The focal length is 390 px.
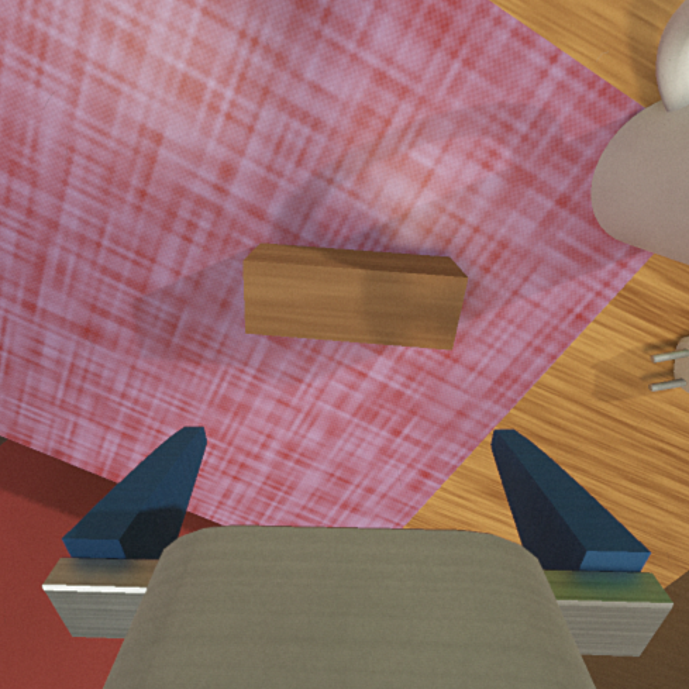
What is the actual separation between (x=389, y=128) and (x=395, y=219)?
1.62 inches

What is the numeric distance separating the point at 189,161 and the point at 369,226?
0.095m

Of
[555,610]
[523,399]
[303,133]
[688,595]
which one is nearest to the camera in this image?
[555,610]

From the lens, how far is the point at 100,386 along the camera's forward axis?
247 millimetres

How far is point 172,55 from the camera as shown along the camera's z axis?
16.5cm

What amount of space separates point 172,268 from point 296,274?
0.084 meters

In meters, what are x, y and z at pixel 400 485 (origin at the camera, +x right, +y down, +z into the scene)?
(0.039, 0.098, 0.278)

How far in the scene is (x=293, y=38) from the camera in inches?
6.36

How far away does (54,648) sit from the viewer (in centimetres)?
42.0

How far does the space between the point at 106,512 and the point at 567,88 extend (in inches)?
8.87

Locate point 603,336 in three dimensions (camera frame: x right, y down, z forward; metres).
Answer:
(0.145, -0.005, 0.223)

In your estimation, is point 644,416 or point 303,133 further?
point 644,416

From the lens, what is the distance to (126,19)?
6.26 inches

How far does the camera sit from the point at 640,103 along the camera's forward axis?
0.562 ft

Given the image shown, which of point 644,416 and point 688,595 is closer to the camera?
point 644,416

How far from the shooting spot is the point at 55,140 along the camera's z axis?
181mm

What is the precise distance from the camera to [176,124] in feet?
0.582
